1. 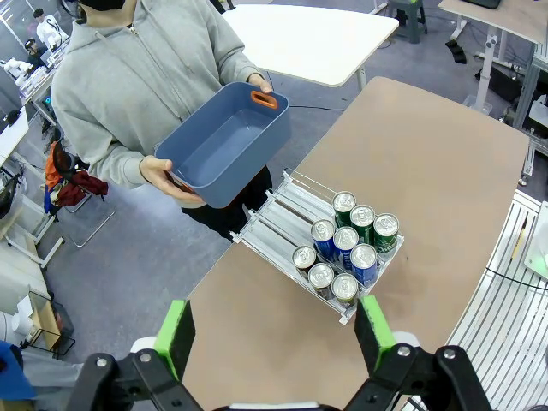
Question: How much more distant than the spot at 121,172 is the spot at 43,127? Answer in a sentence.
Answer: It's 126.2 in deeper.

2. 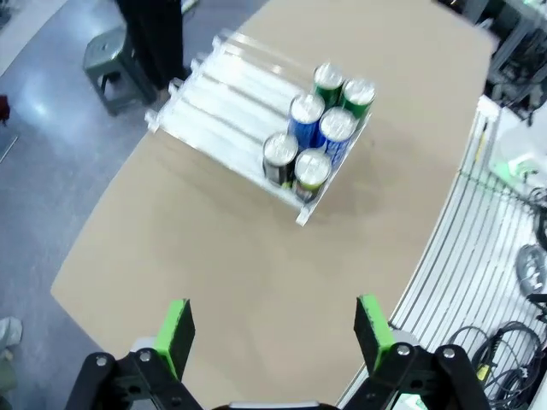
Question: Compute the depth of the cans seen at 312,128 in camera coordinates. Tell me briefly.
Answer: Close to 17.9 in.

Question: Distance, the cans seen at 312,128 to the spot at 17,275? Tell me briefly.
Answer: About 77.3 in, straight-line.

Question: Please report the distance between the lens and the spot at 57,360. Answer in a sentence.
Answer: I'd estimate 49.6 in.

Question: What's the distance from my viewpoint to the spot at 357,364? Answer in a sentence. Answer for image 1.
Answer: That's 23.6 in.

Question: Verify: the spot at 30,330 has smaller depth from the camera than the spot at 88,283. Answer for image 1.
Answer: yes

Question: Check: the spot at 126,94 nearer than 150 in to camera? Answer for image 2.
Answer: yes

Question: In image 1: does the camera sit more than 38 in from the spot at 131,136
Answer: no

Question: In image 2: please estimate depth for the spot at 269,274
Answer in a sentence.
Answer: It's roughly 20.7 in from the lens.

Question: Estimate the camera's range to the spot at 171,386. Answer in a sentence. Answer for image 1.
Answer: It's roughly 3.3 in from the lens.

